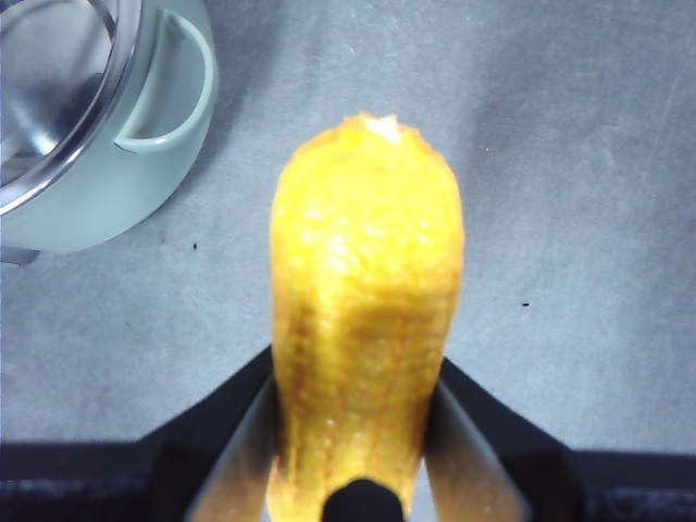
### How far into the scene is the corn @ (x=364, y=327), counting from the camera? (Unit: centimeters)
9 cm.

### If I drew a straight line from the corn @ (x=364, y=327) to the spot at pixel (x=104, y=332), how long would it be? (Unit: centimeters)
34 cm.

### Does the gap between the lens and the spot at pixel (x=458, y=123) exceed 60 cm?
No.

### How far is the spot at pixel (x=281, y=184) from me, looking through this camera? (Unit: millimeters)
97 mm.

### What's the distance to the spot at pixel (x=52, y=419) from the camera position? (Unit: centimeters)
37 cm.

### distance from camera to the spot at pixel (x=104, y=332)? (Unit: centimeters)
37 cm.

